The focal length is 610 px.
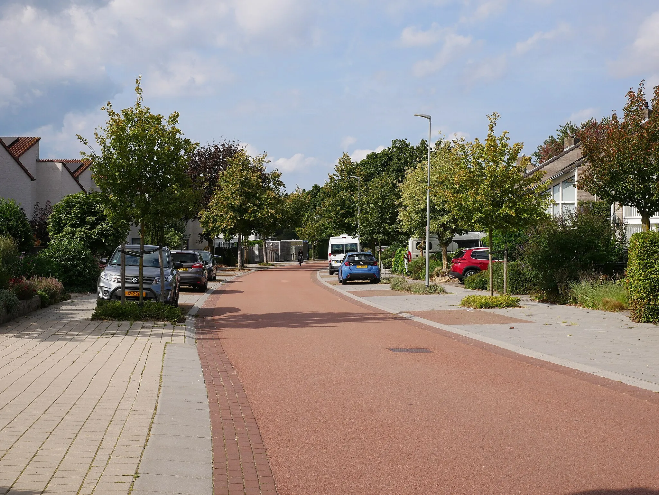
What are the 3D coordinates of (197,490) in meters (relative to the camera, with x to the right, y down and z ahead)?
(-0.88, 1.62, 4.09)

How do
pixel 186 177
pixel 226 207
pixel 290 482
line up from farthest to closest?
pixel 226 207 → pixel 186 177 → pixel 290 482

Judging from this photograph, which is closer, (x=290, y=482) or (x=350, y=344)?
(x=290, y=482)

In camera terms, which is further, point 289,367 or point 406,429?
point 289,367

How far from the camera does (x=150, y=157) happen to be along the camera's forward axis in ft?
46.7

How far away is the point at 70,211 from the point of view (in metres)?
23.0

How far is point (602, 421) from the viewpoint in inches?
240

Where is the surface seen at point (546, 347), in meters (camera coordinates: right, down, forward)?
(3.80, 1.74, 10.73)

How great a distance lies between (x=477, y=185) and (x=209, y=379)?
1169cm

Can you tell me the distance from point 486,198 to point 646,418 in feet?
38.2

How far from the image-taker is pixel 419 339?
1203 cm

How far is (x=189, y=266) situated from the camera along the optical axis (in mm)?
24531

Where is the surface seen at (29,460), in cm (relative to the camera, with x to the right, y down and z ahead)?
(-217, 154, 443)

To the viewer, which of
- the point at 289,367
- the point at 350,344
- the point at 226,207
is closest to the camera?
the point at 289,367

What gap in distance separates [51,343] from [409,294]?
15.5 meters

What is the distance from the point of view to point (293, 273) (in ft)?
149

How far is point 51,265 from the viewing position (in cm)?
1898

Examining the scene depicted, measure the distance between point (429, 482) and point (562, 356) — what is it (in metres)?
6.20

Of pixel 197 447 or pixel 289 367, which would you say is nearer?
pixel 197 447

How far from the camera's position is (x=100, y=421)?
5.50 metres

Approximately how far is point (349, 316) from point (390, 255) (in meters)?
33.0

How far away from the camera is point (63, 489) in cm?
392

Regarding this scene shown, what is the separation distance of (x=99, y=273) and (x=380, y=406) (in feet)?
56.4
